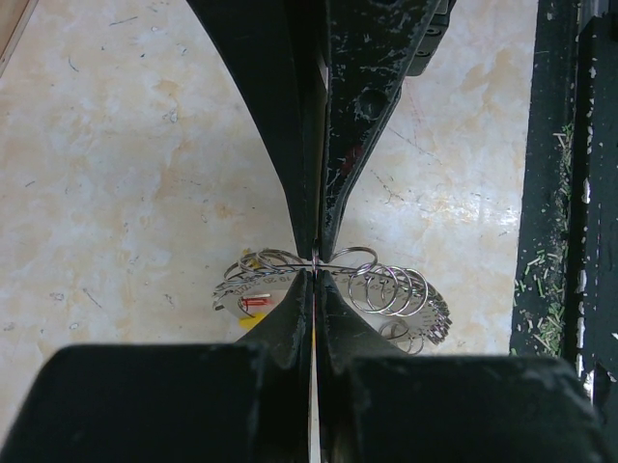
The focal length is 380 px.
how about the point at (397, 370), is it farther than 20 millimetres from the camera
=> Yes.
The point at (469, 174): less than 500 millimetres from camera?
=> Yes.
Does the point at (184, 326) appear deeper in the image than the point at (348, 41)?
=> Yes.
What's the length of the vector from the point at (184, 326) to the point at (540, 48) in mm? No need to be exact. Reply in plain English.
=> 351 millimetres
Camera distance of the point at (118, 227) in mm? No need to be exact. Reply in plain English.
=> The depth is 272 millimetres.
Roughly how far is the point at (75, 66) from the point at (397, 370) in the actual scene in mm? No need to be exact. Reply in plain English.
=> Best guess: 367 millimetres.
How far off is the point at (540, 48) from whoever took this picture in mm? No need to be exact. Reply in plain English.
=> Maybe 306 millimetres.
